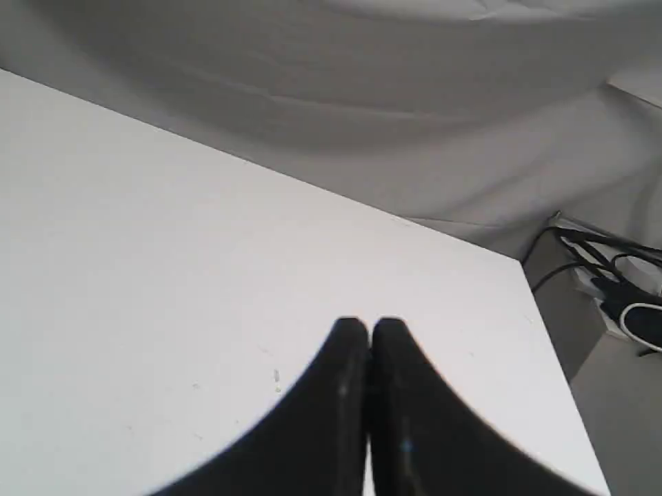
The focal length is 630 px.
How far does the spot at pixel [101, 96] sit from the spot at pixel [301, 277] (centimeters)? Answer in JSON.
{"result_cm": 34.8}

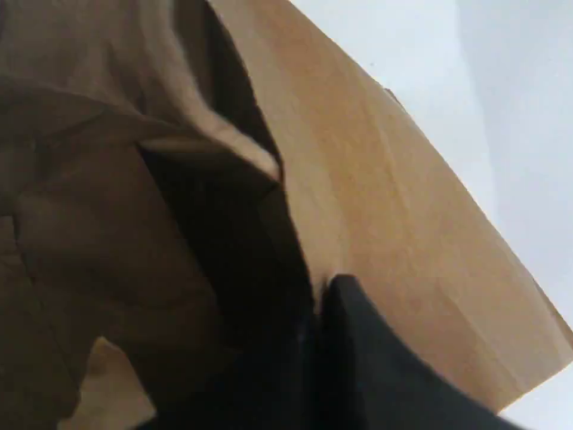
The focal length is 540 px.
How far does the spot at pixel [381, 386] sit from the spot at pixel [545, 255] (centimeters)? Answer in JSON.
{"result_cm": 27.4}

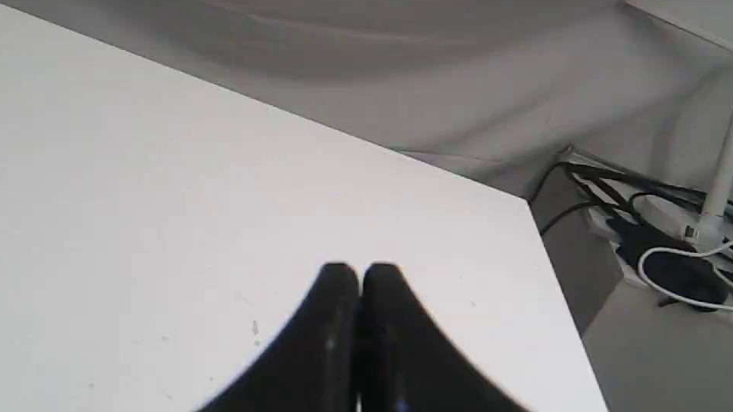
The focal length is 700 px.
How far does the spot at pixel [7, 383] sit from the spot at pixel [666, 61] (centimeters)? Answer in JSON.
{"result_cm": 82.0}

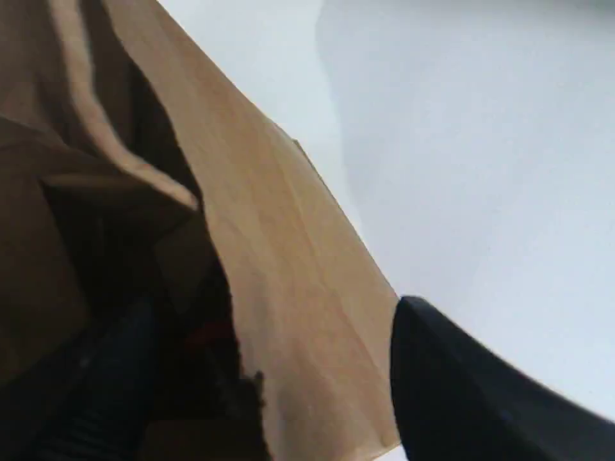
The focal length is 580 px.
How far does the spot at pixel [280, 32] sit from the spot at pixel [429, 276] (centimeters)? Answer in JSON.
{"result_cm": 22.0}

